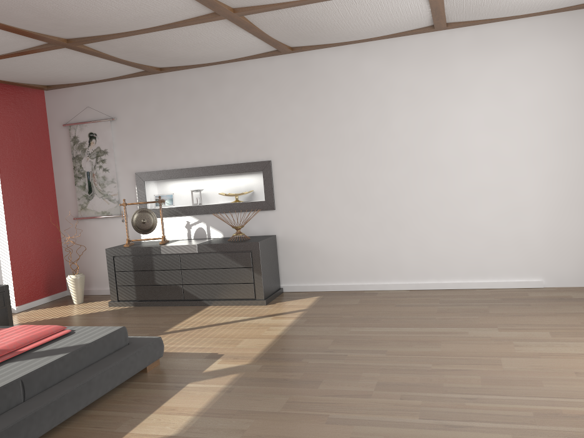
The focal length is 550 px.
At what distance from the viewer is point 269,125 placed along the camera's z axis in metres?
5.65

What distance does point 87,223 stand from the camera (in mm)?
6410

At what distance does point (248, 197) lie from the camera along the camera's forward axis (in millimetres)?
6063

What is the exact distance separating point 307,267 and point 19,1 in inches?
138

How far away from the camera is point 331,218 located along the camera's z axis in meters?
5.56

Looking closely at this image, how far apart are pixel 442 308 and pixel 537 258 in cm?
113

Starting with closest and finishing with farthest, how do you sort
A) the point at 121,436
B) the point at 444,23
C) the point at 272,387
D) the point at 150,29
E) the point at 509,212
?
the point at 121,436 < the point at 272,387 < the point at 150,29 < the point at 444,23 < the point at 509,212

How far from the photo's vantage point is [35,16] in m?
3.48

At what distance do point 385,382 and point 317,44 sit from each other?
3.18 metres

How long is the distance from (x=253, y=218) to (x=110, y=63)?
203 cm

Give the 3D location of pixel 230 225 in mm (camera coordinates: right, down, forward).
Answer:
(-611, 61, 5466)

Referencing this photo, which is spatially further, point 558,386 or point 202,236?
point 202,236

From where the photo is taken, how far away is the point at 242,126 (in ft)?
18.8

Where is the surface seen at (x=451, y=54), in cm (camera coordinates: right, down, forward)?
(146, -151, 507)

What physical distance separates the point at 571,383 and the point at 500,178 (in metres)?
2.51

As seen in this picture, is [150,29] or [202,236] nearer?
[150,29]

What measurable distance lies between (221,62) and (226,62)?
51 millimetres

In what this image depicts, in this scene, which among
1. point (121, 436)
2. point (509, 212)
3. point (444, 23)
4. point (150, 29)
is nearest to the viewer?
point (121, 436)

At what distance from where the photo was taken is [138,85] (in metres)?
6.04

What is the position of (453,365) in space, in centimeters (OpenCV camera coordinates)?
(96, 87, 330)

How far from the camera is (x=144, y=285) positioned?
5.62 metres

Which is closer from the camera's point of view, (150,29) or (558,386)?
(558,386)

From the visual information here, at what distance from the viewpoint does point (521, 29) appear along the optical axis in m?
4.89
